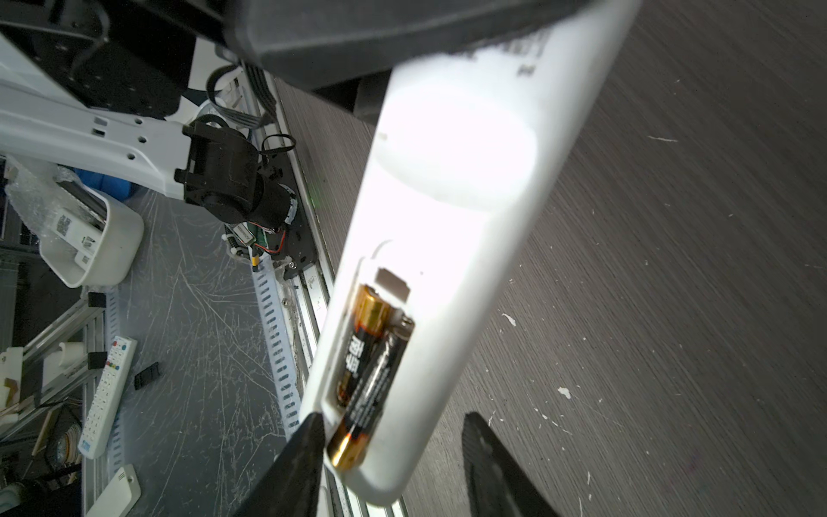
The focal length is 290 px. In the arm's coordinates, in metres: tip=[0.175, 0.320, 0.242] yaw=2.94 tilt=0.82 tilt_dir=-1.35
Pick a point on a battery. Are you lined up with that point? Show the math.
Battery: at (351, 437)
Spot straight below the gripper: (391, 426)
Error right in the image ≈ -0.007 m
Error up in the image ≈ 0.000 m
Image right, in the arm's axes = (cos(yaw), sin(yaw)) = (cos(2.94), sin(2.94)) = (-0.980, 0.200)
Image up, in the arm's axes = (-sin(yaw), cos(yaw)) = (-0.200, -0.980)
Move = error right × image right + error up × image up = -0.007 × (-0.980, 0.200) + 0.000 × (-0.200, -0.980) = (0.007, -0.001) m
Goal = tip + move = (0.175, 0.320) + (0.007, -0.001) = (0.182, 0.319) m
Length of the move = √(0.007² + (-0.001)²) = 0.007 m
Lined up (within 0.02 m)? 0.007 < 0.02, so yes
